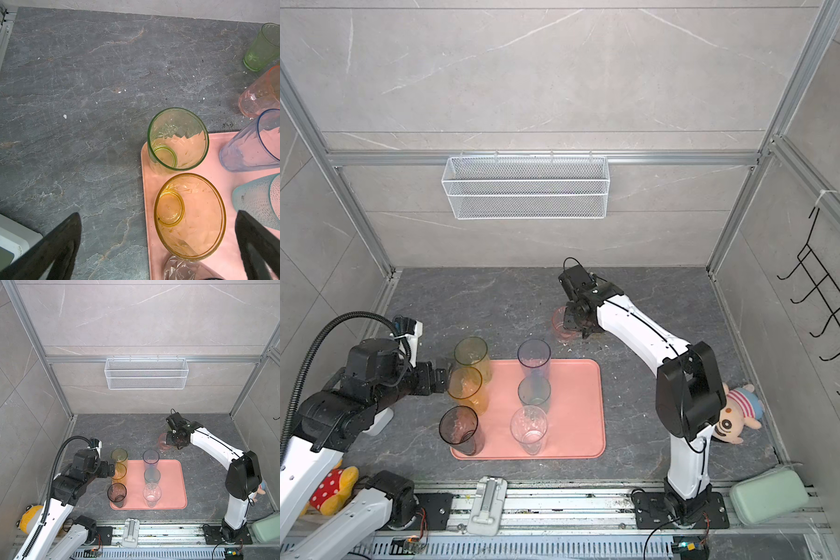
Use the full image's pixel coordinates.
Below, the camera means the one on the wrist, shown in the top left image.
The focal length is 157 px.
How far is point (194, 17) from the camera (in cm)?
52.6
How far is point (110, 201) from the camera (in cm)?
29.7
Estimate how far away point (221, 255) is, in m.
0.290
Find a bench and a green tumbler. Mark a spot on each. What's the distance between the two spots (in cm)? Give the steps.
Bench: at (80, 97), depth ≈ 36.4 cm
Green tumbler: at (266, 46), depth ≈ 39.8 cm
Gap in the image plane ≈ 47.3 cm
Depth gap = 39.8 - 36.4 = 3.4 cm
Distance = √(gap in the image plane² + depth gap²) = √(47.3² + 3.4²) = 47.4 cm
